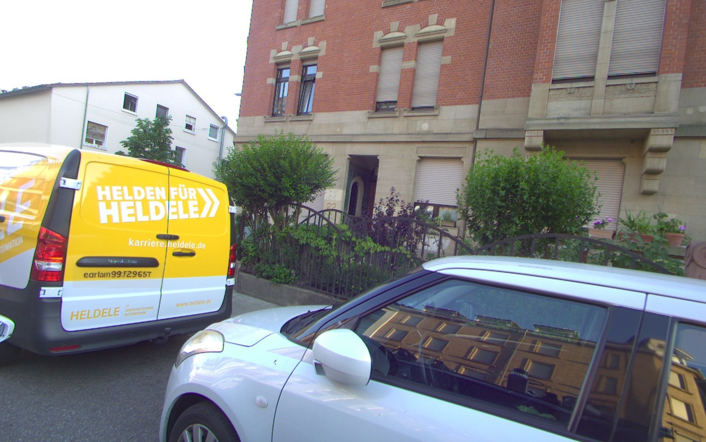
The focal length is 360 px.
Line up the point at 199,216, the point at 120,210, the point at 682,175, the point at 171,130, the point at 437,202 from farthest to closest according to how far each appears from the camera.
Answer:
the point at 171,130, the point at 437,202, the point at 682,175, the point at 199,216, the point at 120,210

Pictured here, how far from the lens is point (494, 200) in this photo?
446 cm

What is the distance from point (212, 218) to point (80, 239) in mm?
1189

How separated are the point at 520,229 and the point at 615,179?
5936mm

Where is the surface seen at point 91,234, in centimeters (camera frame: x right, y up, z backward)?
(-202, -3, -279)

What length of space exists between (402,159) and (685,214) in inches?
279

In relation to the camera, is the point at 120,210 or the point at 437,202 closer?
the point at 120,210

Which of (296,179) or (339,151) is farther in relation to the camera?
(339,151)

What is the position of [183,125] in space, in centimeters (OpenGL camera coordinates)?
(-1546, 916, -3281)

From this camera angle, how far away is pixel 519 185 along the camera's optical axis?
444 cm

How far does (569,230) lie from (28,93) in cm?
3492

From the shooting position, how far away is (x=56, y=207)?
103 inches

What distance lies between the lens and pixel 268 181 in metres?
6.22

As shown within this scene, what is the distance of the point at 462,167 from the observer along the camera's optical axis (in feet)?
35.9

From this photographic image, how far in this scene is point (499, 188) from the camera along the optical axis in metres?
4.51

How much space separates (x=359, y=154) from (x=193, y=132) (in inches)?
1063

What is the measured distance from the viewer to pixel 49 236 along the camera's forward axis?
8.43 feet

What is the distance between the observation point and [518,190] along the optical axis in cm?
447

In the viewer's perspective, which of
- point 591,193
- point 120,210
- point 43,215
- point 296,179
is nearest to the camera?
point 43,215

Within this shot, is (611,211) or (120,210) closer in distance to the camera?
(120,210)

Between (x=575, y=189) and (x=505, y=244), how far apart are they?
104cm

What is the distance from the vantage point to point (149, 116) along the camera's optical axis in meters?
30.1

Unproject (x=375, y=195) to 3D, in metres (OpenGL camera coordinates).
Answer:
(0.85, 1.37, -14.58)
